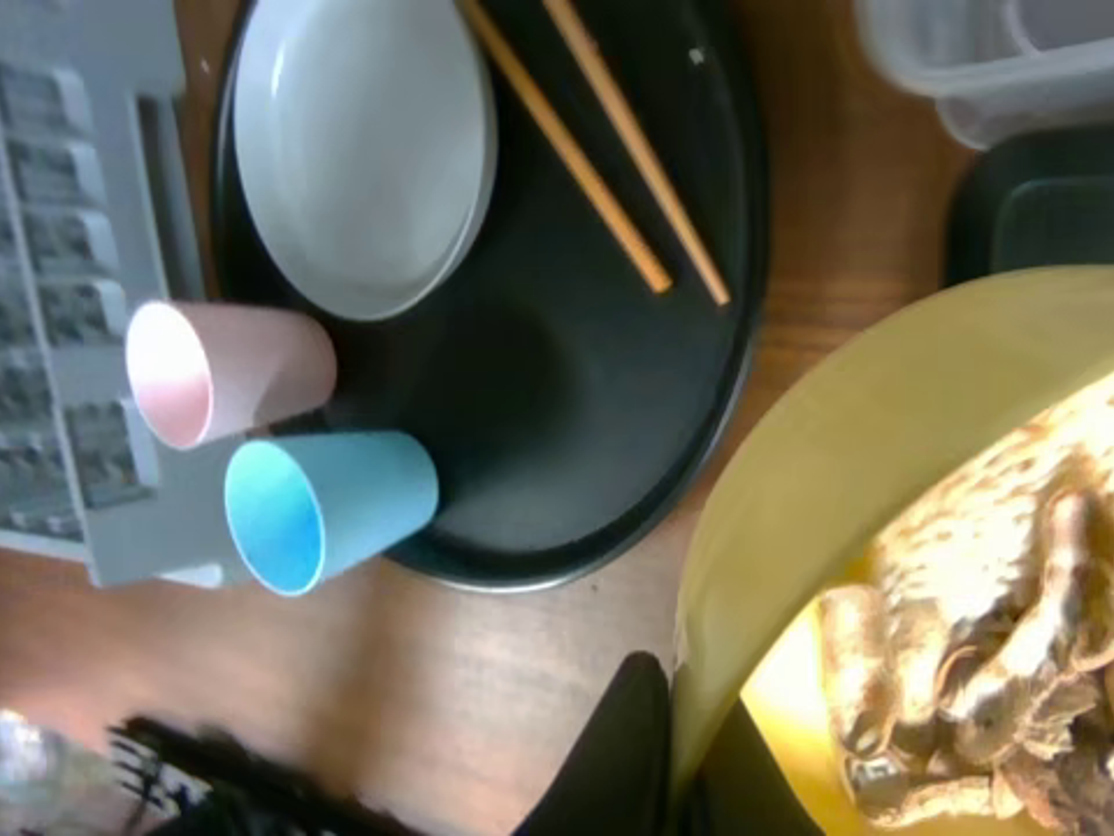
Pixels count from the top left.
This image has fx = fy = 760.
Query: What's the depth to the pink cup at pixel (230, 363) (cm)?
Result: Around 37.8 cm.
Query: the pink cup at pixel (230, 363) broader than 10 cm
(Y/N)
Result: N.
